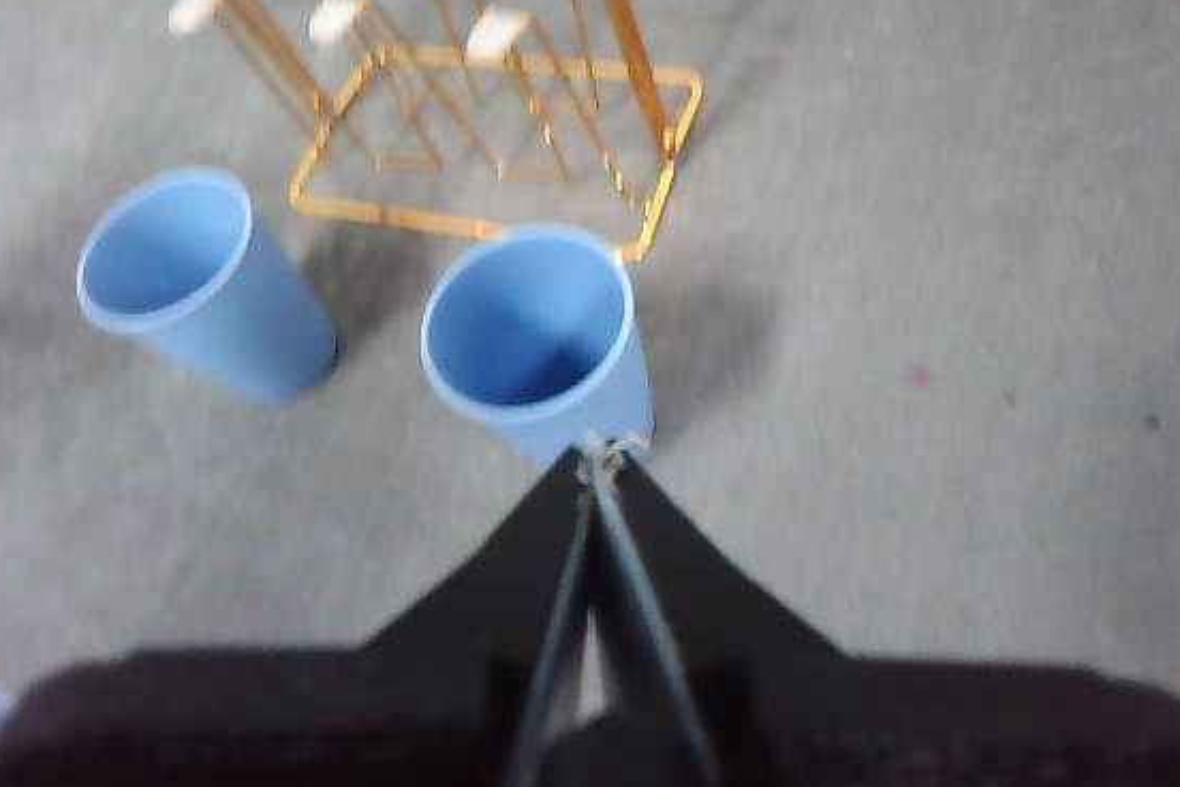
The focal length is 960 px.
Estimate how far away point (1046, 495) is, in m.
0.385
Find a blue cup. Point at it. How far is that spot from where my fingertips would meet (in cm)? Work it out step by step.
Where the fingertips would meet: at (612, 513), depth: about 12.3 cm
Blue cup: at (157, 283), depth: about 47.1 cm
Forward = object depth - fingertip depth = 47.1 - 12.3 = 34.8 cm
Right of the fingertips: about -21.9 cm
Down from the fingertips: about -2.9 cm
Straight-line distance = sqrt(forward^2 + right^2 + down^2) = sqrt(34.8^2 + (-21.9)^2 + (-2.9)^2) = 41.2 cm
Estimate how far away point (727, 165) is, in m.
0.510
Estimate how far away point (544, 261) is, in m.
0.400
